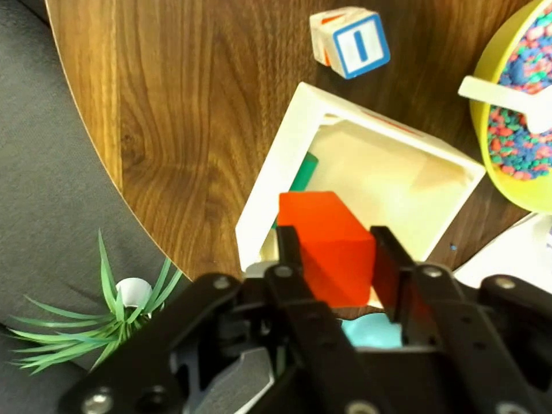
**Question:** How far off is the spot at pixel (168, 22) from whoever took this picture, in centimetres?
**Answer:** roughly 27.6 centimetres

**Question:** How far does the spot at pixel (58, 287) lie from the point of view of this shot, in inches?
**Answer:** roughly 41.9 inches

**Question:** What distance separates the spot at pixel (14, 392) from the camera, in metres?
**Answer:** roughly 1.012 metres

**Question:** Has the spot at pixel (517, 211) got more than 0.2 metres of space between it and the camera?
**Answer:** yes

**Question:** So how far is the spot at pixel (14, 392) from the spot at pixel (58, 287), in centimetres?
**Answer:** roughly 27.0 centimetres

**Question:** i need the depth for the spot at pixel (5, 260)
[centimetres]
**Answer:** roughly 100.6 centimetres

